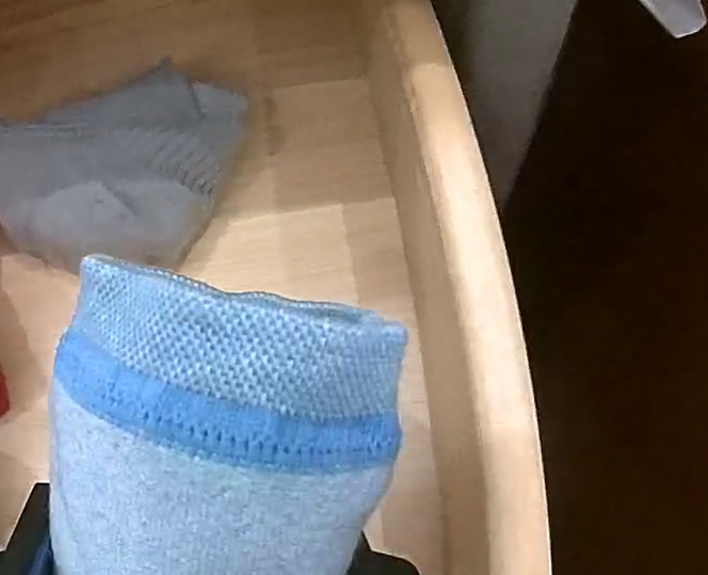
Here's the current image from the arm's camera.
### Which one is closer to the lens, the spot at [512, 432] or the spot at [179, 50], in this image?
the spot at [512, 432]

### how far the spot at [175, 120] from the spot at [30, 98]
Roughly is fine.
9 cm

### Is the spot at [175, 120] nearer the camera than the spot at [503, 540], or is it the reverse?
the spot at [503, 540]

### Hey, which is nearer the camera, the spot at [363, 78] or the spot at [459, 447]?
the spot at [459, 447]

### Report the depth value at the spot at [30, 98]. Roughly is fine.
26 cm

